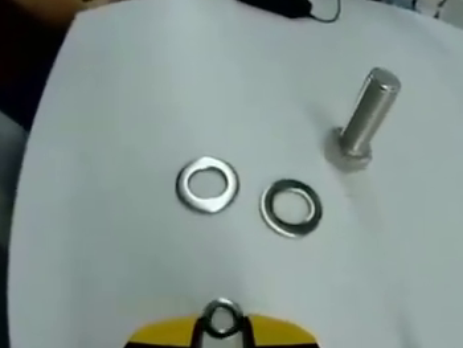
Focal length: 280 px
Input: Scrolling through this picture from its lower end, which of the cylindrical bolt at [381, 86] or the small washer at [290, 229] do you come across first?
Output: The small washer
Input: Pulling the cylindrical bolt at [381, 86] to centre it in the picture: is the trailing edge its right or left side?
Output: Right
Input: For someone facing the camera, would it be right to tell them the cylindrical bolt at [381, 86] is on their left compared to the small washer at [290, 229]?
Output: Yes
